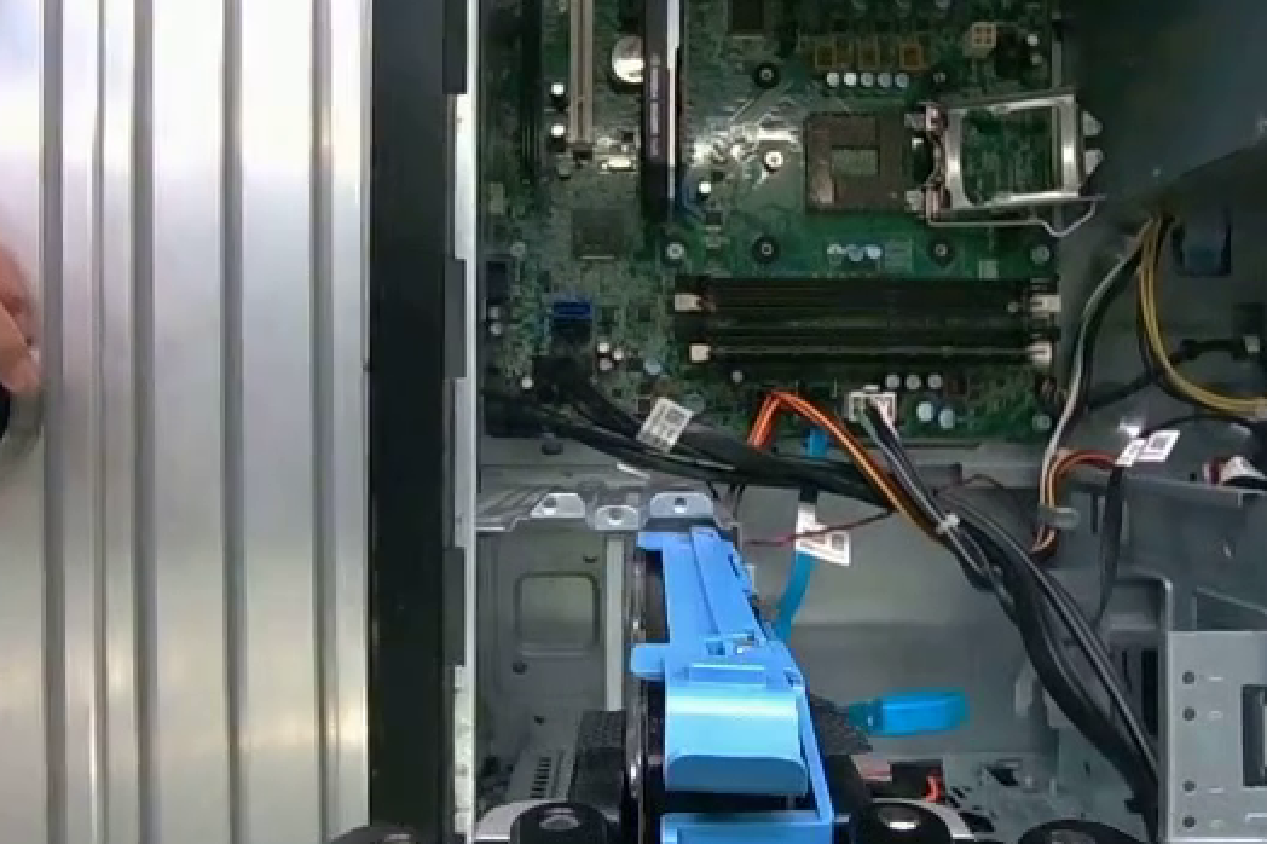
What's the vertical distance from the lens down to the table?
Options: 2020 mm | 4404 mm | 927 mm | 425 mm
425 mm
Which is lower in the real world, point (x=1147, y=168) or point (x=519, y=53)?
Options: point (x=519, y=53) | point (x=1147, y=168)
point (x=519, y=53)
